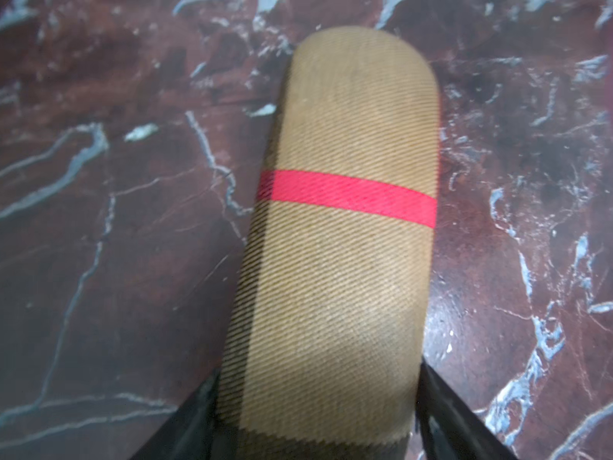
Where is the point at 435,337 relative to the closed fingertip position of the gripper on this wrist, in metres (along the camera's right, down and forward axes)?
(0.055, -0.002, 0.023)

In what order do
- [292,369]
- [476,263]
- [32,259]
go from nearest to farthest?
[292,369] < [32,259] < [476,263]

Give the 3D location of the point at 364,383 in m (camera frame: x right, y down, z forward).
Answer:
(0.016, 0.039, 0.069)

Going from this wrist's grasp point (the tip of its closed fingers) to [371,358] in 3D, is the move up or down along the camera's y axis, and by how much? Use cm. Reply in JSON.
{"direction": "up", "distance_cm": 1.7}

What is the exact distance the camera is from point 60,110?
0.329 ft

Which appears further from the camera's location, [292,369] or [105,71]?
[105,71]

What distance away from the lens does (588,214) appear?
142 mm

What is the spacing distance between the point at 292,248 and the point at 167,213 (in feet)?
0.193

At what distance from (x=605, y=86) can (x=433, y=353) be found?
0.199m

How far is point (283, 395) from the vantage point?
0.067 m

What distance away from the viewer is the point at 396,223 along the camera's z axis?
0.076 meters

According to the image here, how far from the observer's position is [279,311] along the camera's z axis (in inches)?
2.78

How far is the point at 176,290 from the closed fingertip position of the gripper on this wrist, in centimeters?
6.2

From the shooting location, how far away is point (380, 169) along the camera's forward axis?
0.255 ft

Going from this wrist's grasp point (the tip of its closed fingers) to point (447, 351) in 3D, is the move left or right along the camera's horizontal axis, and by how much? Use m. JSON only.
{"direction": "right", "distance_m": 0.061}

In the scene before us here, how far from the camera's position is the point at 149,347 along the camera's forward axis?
9.8 cm

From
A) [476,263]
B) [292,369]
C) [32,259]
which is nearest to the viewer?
[292,369]

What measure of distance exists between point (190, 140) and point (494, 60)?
0.546 ft

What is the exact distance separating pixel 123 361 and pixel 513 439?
0.582 feet

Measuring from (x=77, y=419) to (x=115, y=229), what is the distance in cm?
6.1

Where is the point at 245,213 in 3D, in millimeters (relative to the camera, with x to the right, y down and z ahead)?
(-25, -6, 108)

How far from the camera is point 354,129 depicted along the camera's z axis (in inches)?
3.13

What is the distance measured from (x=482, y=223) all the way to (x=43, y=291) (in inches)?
7.35

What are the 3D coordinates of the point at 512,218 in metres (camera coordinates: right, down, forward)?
(0.111, -0.006, 0.132)

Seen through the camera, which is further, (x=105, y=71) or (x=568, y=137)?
(x=568, y=137)

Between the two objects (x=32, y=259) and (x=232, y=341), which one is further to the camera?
(x=32, y=259)

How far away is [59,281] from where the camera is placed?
9.6 centimetres
